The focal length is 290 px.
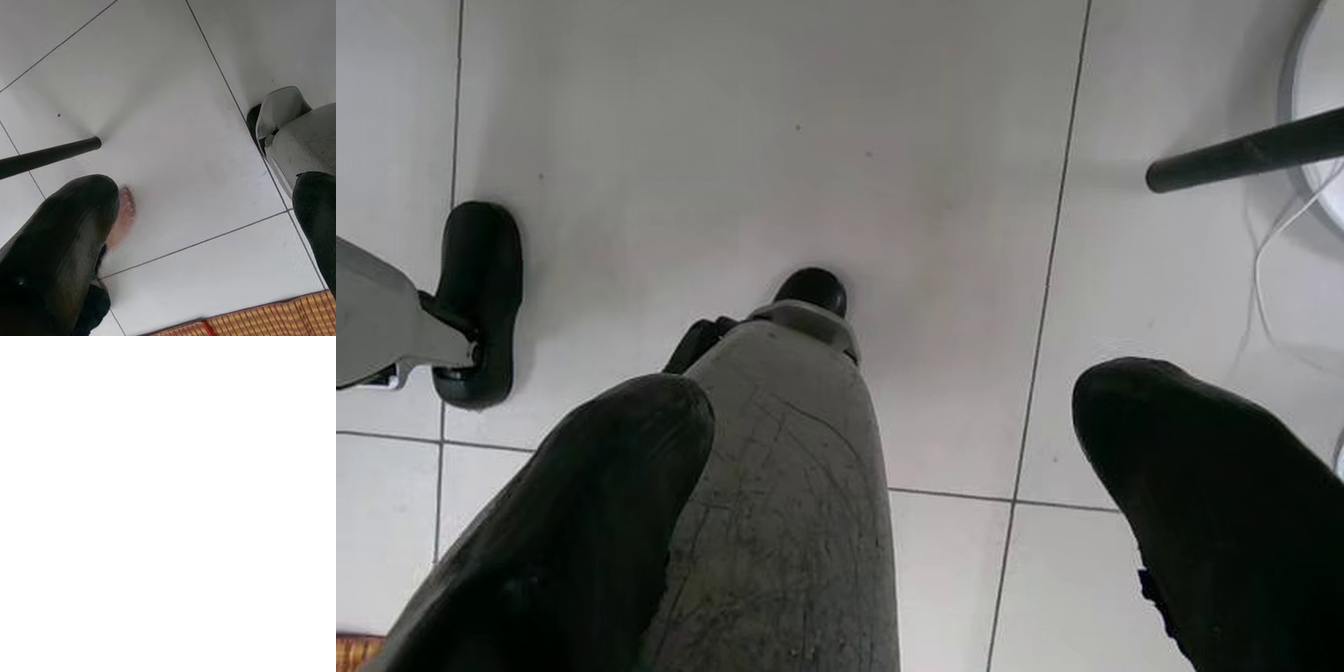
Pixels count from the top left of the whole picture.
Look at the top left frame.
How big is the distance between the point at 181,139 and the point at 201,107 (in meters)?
0.076

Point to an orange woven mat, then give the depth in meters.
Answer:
[270, 318], 0.650 meters

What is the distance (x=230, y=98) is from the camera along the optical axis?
0.552 metres

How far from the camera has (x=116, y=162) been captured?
637 mm

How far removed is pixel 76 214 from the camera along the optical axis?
73mm

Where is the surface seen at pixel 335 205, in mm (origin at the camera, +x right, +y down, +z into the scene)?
(44, 10, 73)

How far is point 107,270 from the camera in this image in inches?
28.87

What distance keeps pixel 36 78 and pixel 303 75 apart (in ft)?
1.831

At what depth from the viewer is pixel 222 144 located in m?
0.580

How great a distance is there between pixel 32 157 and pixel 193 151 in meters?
0.306

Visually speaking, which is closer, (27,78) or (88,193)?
(88,193)

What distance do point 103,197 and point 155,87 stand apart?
518mm

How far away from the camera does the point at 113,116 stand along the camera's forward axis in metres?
0.611

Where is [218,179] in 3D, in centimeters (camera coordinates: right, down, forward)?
(10.9, 2.4, 60.1)

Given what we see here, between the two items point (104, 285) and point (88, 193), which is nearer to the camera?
point (88, 193)

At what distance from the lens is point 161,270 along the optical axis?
0.694 m

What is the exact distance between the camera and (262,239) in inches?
24.08
